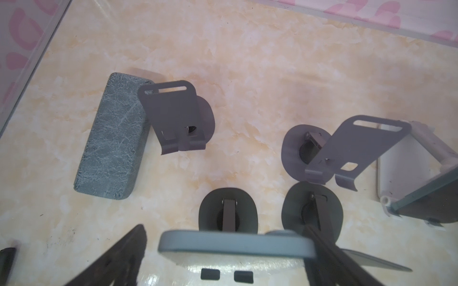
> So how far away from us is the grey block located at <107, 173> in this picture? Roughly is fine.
around 207mm
